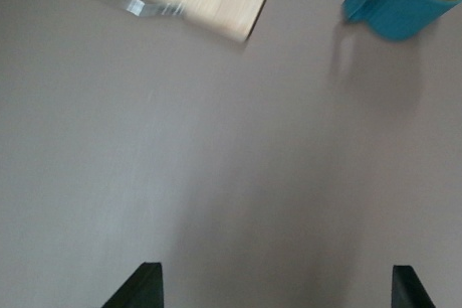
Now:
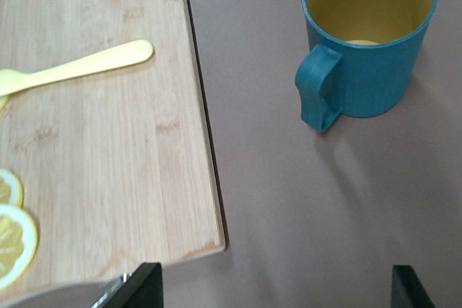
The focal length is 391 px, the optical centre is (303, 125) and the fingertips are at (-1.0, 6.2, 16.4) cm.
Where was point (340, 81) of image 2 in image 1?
out of view
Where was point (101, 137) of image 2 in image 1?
out of view
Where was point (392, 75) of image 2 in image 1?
[412, 18]
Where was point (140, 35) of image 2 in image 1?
out of view
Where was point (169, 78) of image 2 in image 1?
out of view
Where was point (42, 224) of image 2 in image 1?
out of view
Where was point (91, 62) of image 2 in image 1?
out of view
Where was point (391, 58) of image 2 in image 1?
[421, 7]
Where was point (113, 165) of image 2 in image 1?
out of view
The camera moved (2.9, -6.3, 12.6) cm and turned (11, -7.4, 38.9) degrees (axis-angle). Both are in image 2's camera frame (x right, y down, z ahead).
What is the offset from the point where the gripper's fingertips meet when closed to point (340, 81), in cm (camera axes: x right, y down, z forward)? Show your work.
Match in image 1: out of view, so can't triangulate
Estimated depth ≈ 26.4 cm
Right of the camera = (x - centre x) * depth / focal length = (340 - 303) * 26.4 / 391 = 2.5 cm
Down from the camera = (y - centre y) * depth / focal length = (81 - 125) * 26.4 / 391 = -3.0 cm
From the fingertips = (right, down, depth) - fingertips = (2.5, -3.0, 26.4) - (-1.0, 6.2, 16.4) = (3.5, -9.2, 10.0) cm
Is that point where the fingertips would close? no
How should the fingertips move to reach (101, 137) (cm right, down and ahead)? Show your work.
Match in image 1: out of view, so can't triangulate
Estimated depth ≈ 30.1 cm
Right of the camera ≈ -15.7 cm
Down from the camera ≈ 1.0 cm
From the fingertips = (right, down, depth) - fingertips = (-15.7, 1.0, 30.1) - (-1.0, 6.2, 16.4) = (-14.7, -5.2, 13.7) cm
Is that point where the fingertips would close? no
